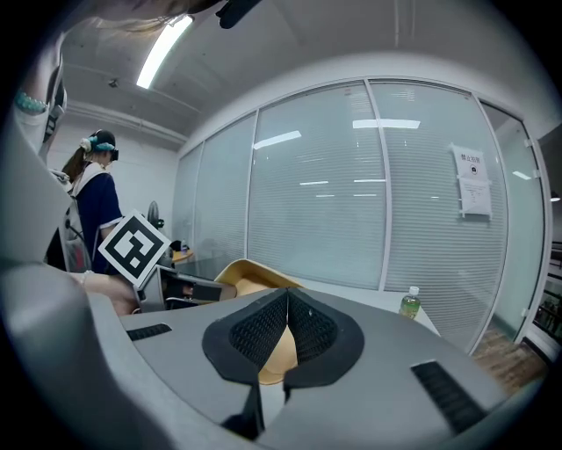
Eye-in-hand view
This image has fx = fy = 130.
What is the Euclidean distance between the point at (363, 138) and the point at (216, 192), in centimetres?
I get 151.8 cm.
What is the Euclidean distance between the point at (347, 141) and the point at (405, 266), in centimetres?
I get 90.5 cm.
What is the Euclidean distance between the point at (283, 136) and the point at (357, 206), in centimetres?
I get 84.8 cm.
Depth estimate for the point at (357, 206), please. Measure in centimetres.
Depth: 76.8 cm.
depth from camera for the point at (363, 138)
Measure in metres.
0.739 m.
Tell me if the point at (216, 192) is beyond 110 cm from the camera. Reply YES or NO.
YES
